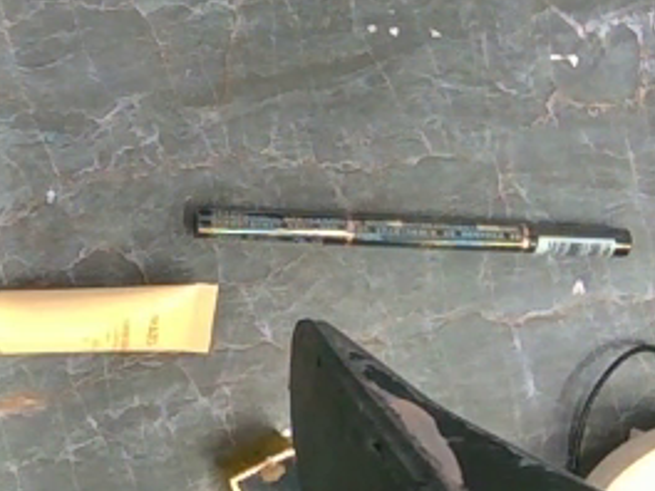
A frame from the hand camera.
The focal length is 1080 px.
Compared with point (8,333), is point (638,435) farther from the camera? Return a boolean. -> True
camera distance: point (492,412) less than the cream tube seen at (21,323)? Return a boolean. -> False
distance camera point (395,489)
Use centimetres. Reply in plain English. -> The camera's distance to point (395,489) comes out to 10.0 cm.
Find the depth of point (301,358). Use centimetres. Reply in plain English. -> Along the camera's viewing axis, point (301,358) is 14.1 cm out.
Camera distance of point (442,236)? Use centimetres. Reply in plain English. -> Looking through the camera, point (442,236) is about 35.5 cm away.
